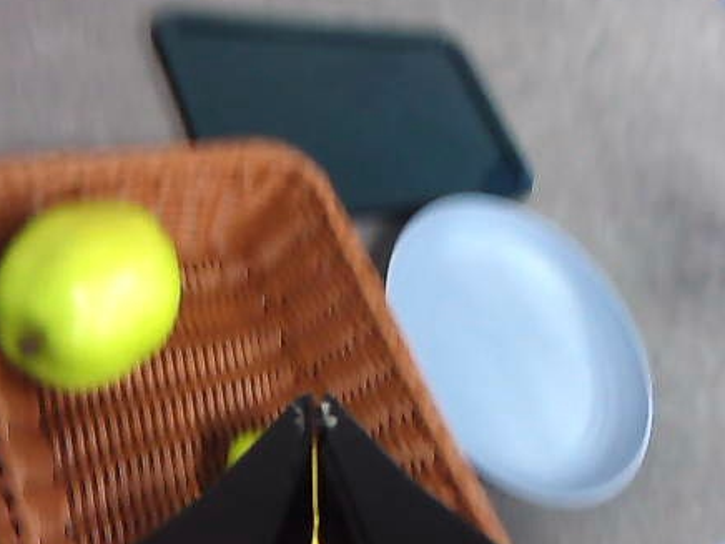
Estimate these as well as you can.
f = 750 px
Prompt: Tell me how far the end effector's fingertips are from the green apple near (83, 293). (Unit: centimeters) Round it. Return JSON.
Response: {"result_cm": 18}

Prompt: Find the depth of the basket near (271, 301). (Unit: centimeters) Round it. Return JSON.
Response: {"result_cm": 41}

Prompt: The basket near (271, 301): left or right of the hand? Return JSON.
Response: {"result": "left"}

